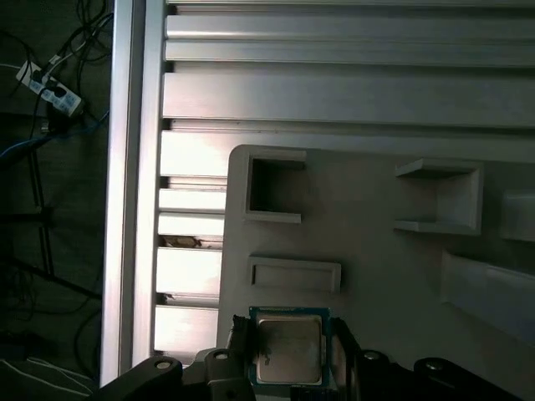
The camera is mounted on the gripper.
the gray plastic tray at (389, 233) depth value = 21.1 cm.
